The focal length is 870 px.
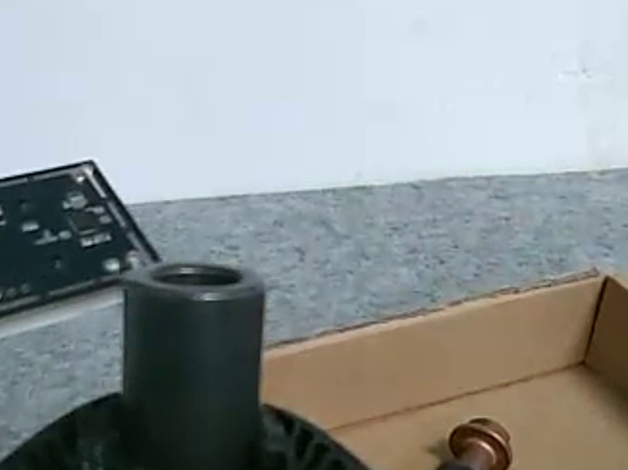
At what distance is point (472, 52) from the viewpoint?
0.452 m

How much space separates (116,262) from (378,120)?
0.965 feet

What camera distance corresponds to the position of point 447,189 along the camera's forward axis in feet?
1.543

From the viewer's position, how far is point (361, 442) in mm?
300

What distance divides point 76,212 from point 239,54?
0.839 feet

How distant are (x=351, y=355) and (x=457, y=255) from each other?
0.435 ft

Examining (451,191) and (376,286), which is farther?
(451,191)

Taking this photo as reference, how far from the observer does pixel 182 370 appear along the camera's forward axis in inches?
4.28

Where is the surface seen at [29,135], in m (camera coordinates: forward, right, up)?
(0.444, -0.148, 0.052)

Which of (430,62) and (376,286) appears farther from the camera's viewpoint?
(430,62)

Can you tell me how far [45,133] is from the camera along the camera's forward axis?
1.457ft

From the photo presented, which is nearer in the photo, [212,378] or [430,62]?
[212,378]

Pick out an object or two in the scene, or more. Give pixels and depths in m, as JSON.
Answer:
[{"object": "upright black cylindrical sleeve", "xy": [195, 353], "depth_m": 0.108}]

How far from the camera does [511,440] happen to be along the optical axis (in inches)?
11.86

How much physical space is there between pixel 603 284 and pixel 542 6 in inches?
7.10

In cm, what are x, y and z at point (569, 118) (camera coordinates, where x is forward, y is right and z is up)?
(47.7, 13.4, 6.1)

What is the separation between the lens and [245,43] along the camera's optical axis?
1.425 ft

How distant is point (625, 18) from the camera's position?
1.489 ft
